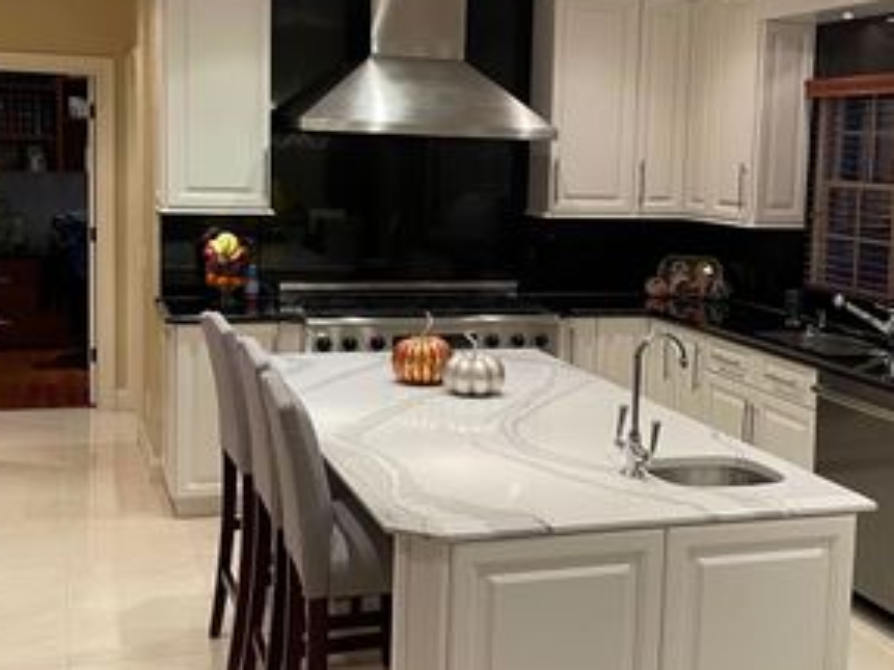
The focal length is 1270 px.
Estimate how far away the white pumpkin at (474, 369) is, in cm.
394.7
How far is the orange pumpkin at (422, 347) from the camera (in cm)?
411.7
